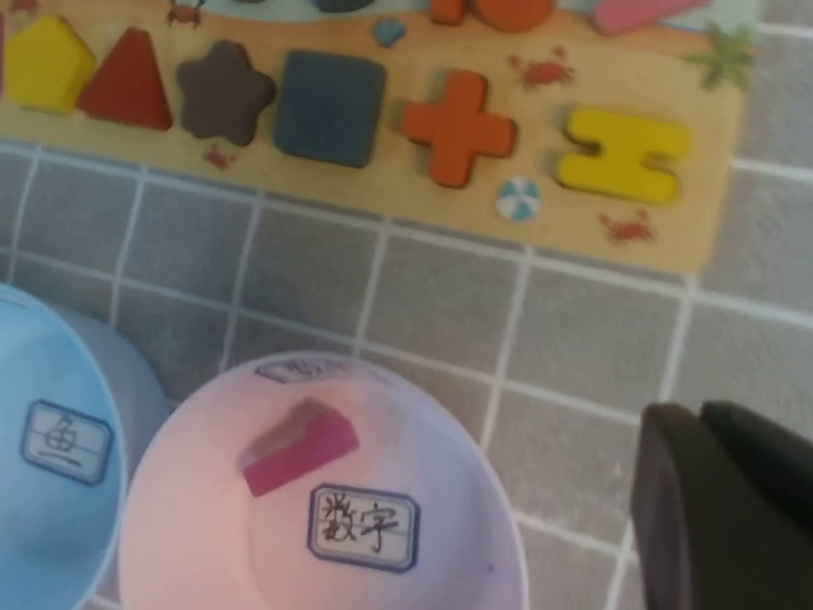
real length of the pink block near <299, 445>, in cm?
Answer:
around 4.1 cm
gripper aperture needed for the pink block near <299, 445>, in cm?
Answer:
Something like 2.0 cm.
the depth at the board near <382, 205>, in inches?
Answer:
About 10.0 in.
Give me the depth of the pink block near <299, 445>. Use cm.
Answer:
It's 25.9 cm away.
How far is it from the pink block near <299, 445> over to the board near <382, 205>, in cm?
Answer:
That's roughly 8.6 cm.
